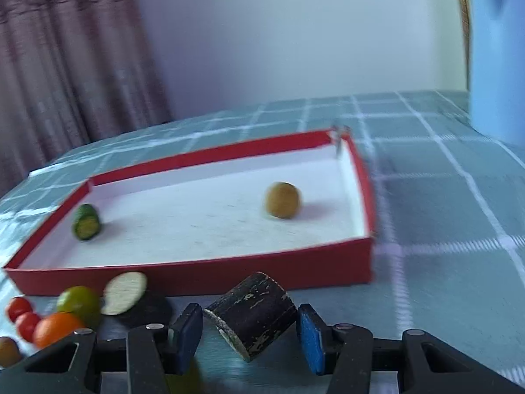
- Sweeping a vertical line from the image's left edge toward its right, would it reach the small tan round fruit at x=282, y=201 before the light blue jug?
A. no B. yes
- B
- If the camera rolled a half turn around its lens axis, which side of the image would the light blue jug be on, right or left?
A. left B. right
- A
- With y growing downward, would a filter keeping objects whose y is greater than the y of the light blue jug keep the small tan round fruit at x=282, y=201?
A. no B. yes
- B
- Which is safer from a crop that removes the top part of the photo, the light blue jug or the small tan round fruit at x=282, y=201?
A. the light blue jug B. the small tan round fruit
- B
